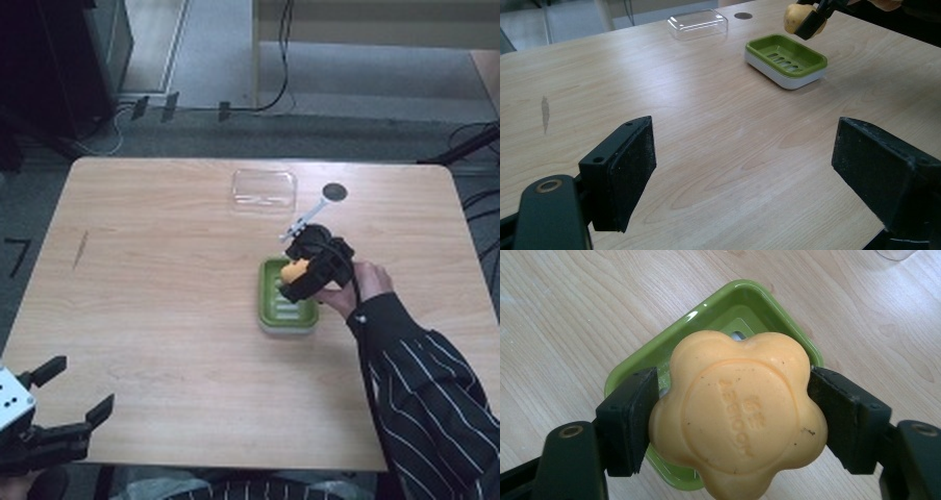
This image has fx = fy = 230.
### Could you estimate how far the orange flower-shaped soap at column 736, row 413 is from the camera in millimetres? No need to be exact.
65 millimeters

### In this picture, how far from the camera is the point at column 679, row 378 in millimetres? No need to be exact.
72 millimeters

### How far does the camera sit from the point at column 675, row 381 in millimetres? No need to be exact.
73 millimeters

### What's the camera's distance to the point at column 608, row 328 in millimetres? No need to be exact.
182 millimeters

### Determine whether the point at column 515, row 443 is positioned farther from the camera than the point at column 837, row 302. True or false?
False

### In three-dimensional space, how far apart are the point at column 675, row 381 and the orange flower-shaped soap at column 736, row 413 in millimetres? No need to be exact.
23 millimeters

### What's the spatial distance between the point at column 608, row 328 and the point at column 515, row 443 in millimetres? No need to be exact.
107 millimeters

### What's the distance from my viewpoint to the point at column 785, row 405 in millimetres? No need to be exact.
66 millimeters

